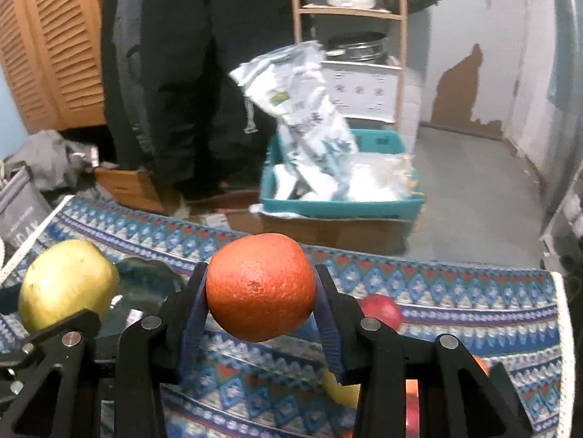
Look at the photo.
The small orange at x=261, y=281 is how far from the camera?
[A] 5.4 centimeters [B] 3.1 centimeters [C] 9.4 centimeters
C

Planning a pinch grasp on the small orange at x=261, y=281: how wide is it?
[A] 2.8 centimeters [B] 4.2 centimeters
B

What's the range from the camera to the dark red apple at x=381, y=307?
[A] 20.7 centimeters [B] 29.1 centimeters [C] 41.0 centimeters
B

